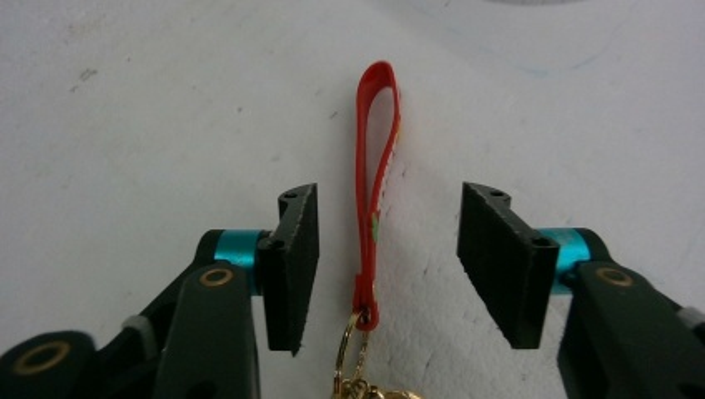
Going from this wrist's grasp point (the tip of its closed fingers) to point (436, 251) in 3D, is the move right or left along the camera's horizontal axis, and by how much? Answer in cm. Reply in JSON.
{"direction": "right", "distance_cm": 2.4}

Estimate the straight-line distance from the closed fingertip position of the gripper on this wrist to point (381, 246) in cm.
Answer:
3.4

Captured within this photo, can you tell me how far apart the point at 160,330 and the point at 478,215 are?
0.077 meters

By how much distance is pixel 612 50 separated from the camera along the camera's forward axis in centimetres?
17.2

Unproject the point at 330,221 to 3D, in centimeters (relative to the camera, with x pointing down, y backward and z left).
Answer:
(0.9, -14.8, 0.9)

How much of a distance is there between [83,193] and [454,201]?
0.517 ft

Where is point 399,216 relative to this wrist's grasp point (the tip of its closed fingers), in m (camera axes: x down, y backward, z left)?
(0.001, -0.035, -0.011)

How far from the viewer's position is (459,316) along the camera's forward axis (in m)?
0.134

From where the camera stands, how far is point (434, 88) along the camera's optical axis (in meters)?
0.169

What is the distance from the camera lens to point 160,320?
0.067m

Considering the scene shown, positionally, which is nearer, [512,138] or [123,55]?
[512,138]

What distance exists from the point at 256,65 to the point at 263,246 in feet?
0.428

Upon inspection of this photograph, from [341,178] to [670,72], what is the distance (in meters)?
0.160

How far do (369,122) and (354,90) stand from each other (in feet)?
0.060

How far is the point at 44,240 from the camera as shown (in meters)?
0.148

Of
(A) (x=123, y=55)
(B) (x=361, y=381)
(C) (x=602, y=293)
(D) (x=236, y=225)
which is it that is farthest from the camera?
(A) (x=123, y=55)

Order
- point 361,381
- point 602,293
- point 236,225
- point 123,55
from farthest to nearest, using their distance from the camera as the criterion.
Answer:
point 123,55, point 236,225, point 361,381, point 602,293

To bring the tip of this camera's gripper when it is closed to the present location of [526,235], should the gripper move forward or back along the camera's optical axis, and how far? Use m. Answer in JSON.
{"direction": "back", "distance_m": 0.037}

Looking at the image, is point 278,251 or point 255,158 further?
point 255,158

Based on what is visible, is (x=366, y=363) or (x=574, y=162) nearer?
(x=366, y=363)

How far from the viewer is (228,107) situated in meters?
0.168

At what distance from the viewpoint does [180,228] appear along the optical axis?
5.84 inches

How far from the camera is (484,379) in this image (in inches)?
4.96

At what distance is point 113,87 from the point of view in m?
0.173

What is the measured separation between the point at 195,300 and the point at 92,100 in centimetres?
16.0

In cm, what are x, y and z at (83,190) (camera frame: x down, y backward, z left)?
(-0.4, -15.4, 11.5)

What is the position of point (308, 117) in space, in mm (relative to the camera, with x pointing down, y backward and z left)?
(-37, -165, 20)
